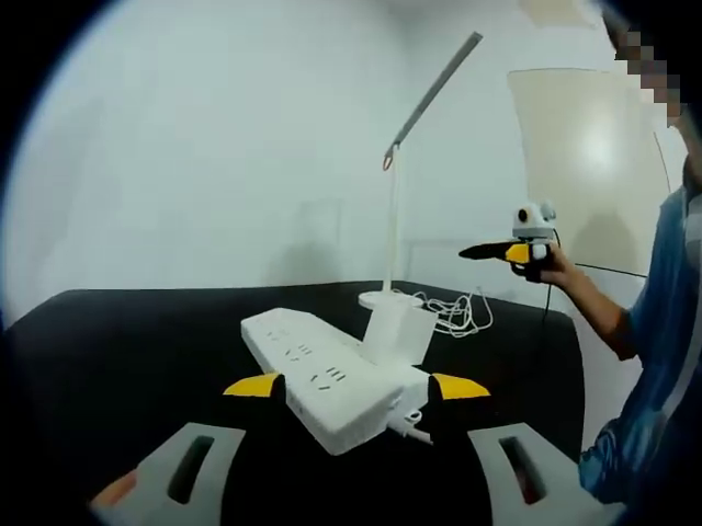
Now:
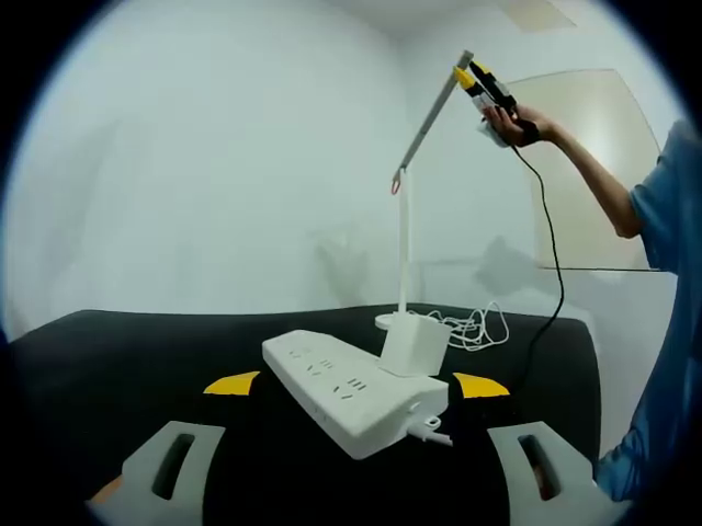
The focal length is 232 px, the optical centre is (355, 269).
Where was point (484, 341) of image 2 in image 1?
[469, 327]
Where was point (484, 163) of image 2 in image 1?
[480, 146]
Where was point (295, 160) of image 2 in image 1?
[284, 131]
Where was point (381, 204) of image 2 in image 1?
[370, 179]
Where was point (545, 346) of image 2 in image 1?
[530, 340]
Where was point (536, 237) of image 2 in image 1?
hidden
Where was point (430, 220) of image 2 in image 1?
[420, 199]
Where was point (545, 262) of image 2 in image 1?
hidden
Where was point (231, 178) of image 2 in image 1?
[217, 148]
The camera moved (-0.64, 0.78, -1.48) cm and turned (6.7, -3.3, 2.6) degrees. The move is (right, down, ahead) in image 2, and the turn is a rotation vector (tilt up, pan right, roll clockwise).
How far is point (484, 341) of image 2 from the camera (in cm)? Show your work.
In image 1: (469, 327)
Lens distortion: too large to triangulate
Depth by eye ≈ 37.6 cm
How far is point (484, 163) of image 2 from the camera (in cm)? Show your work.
In image 1: (480, 146)
Lens distortion: too large to triangulate
Depth by eye ≈ 72.4 cm
